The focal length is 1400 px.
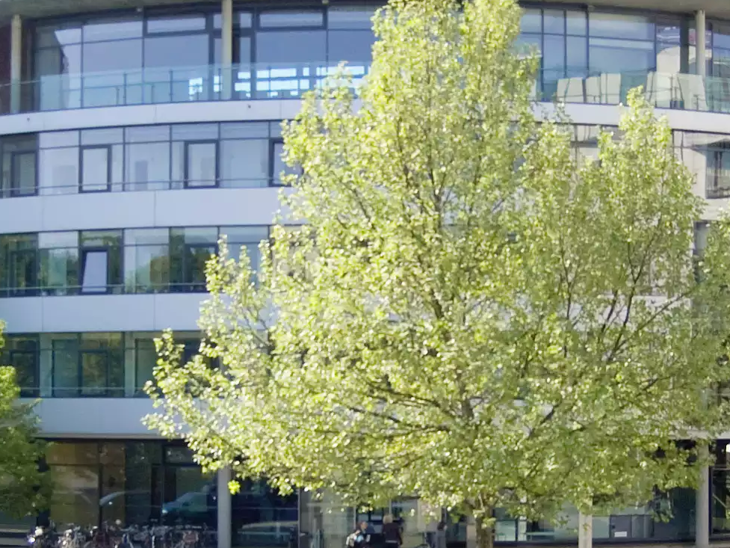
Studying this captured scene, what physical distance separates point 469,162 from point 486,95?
4.69ft

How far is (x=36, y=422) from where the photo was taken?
3773 centimetres

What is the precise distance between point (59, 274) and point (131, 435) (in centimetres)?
534

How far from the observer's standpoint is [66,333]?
139 feet

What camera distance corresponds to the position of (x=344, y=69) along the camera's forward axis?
28.7 metres

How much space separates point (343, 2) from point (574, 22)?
732 cm

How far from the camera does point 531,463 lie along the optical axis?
80.0 feet

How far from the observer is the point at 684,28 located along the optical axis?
45395 millimetres

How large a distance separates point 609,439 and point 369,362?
4.62 metres

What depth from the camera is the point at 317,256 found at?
90.0ft

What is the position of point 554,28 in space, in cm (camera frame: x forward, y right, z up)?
(4405, 590, 764)

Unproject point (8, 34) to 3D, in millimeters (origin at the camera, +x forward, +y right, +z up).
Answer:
(45652, -11596, 7775)

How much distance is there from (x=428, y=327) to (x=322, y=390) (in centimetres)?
225

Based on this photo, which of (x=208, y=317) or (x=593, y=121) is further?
(x=593, y=121)

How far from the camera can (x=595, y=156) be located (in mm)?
40163

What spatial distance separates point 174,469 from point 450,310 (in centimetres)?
1989

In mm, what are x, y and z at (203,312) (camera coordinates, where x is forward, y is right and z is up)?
(27947, -3225, -777)

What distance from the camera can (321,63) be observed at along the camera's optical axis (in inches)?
1667

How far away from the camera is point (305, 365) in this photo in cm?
2575

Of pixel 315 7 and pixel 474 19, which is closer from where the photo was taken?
pixel 474 19
